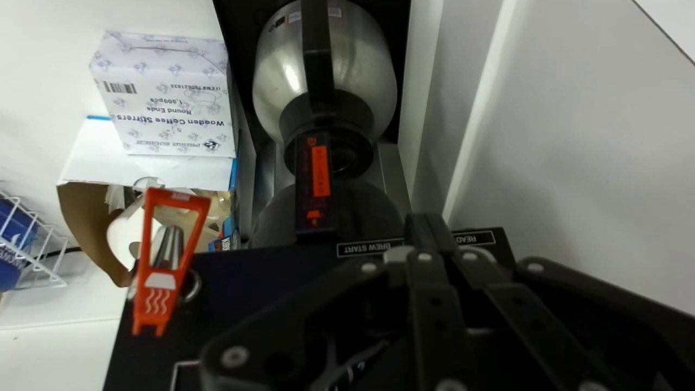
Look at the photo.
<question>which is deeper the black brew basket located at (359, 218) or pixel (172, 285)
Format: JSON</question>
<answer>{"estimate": "black brew basket located at (359, 218)"}</answer>
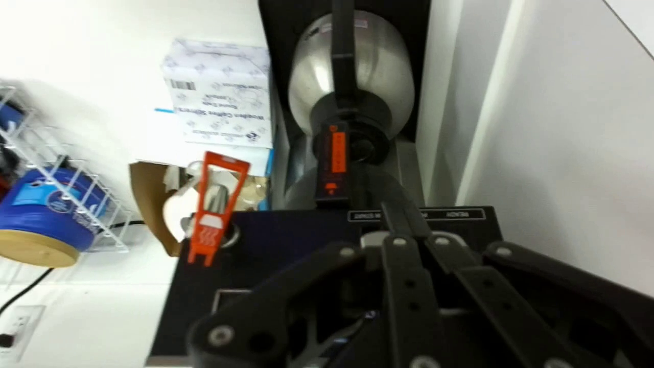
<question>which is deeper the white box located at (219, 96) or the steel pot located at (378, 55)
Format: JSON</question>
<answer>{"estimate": "white box"}</answer>
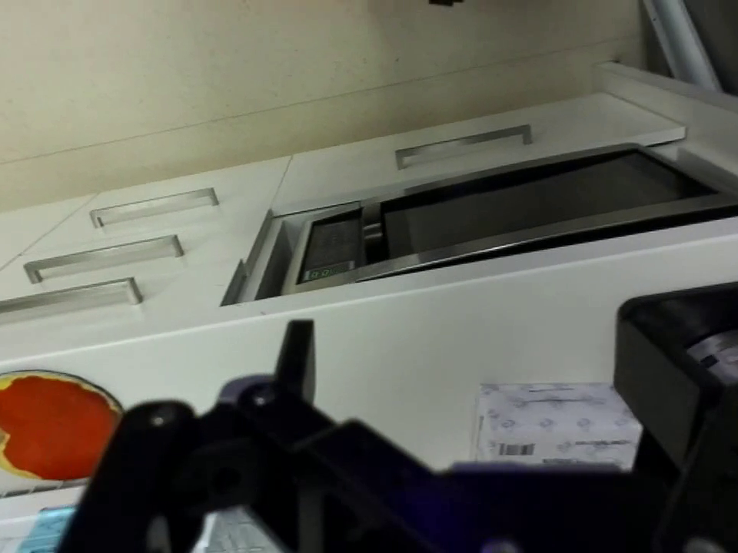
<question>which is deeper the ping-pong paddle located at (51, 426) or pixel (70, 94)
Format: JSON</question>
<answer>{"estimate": "pixel (70, 94)"}</answer>
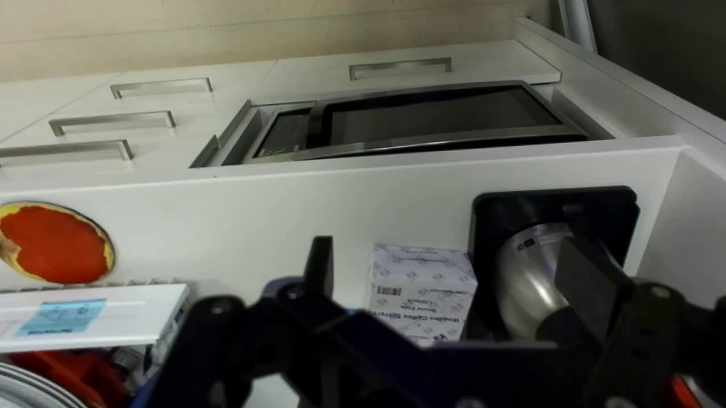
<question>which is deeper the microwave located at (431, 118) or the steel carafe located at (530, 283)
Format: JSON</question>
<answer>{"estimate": "microwave"}</answer>
